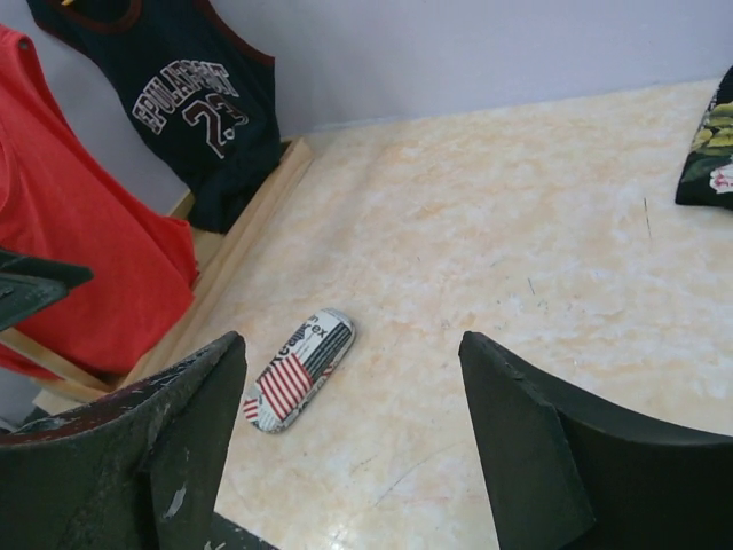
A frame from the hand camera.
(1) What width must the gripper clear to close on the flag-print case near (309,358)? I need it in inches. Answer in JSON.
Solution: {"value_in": 2.4}
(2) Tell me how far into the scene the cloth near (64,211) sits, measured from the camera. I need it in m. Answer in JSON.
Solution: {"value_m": 0.517}
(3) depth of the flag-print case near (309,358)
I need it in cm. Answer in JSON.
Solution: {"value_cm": 50.2}
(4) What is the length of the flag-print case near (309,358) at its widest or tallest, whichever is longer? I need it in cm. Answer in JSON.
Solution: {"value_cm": 15.6}
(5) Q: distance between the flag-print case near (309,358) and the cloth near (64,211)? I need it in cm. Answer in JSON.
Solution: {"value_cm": 33.3}
